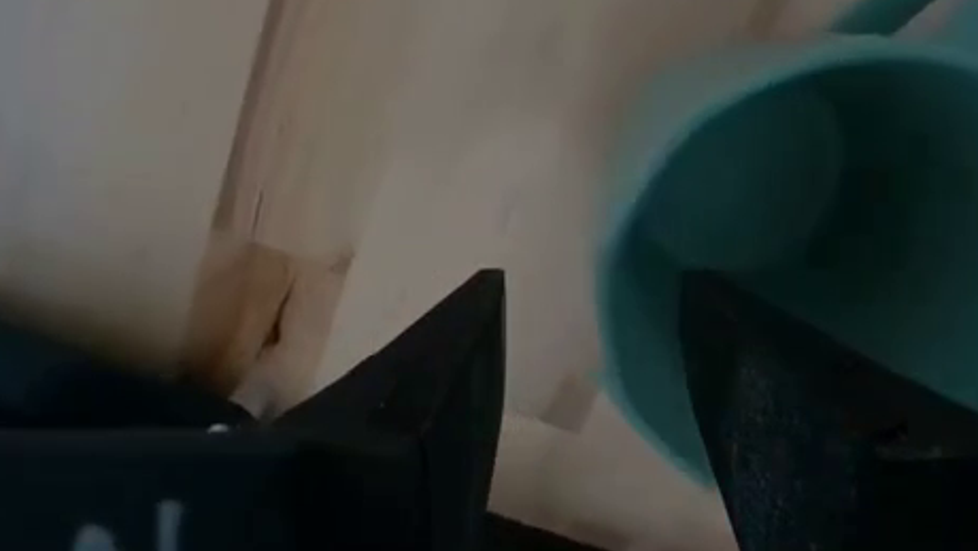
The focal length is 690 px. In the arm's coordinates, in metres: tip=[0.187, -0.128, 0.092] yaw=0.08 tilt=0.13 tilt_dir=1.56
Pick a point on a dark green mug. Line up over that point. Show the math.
Dark green mug: pixel (874, 177)
Spot straight below the gripper: (572, 179)
Gap right in the picture ~ 0.078 m
Gap up in the picture ~ 0.005 m
Picture right, in the arm's axes = (cos(yaw), sin(yaw)) = (cos(0.08), sin(0.08)) = (0.997, 0.080)
Picture up, in the arm's axes = (-sin(yaw), cos(yaw)) = (-0.080, 0.997)
Move = gap right * picture right + gap up * picture up = 0.078 * (0.997, 0.080) + 0.005 * (-0.080, 0.997) = (0.077, 0.011) m
New position = tip + move = (0.187, -0.128) + (0.077, 0.011) = (0.264, -0.117) m
Length of the move = sqrt(0.077**2 + 0.011**2) = 0.078 m
Lined up before the move (within 0.02 m)? 0.078 >= 0.02, so no
